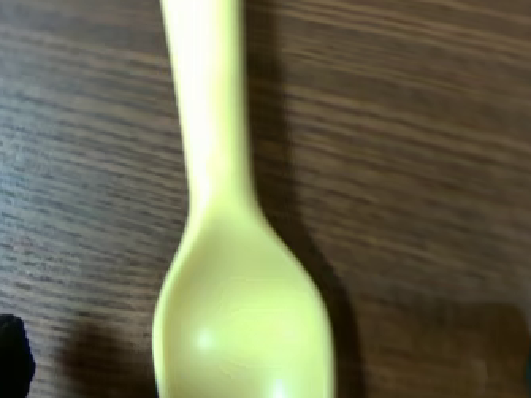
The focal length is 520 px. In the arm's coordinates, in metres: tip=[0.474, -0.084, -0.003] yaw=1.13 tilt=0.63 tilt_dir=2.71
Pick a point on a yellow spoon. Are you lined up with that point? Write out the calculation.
Yellow spoon: pixel (227, 189)
Going straight down, the gripper lands at: (276, 340)
Offset right in the picture ≈ -0.010 m
Offset up in the picture ≈ 0.028 m
Picture right, in the arm's axes = (cos(yaw), sin(yaw)) = (cos(1.13), sin(1.13)) = (0.427, 0.904)
Picture up, in the arm's axes = (-sin(yaw), cos(yaw)) = (-0.904, 0.427)
Move = offset right * picture right + offset up * picture up = -0.010 * (0.427, 0.904) + 0.028 * (-0.904, 0.427) = (-0.030, 0.003) m
New position = tip + move = (0.474, -0.084) + (-0.030, 0.003) = (0.444, -0.081) m
Length of the move = sqrt((-0.030)^2 + 0.003^2) = 0.030 m
Lined up (within 0.02 m)? 0.030 >= 0.02, so no
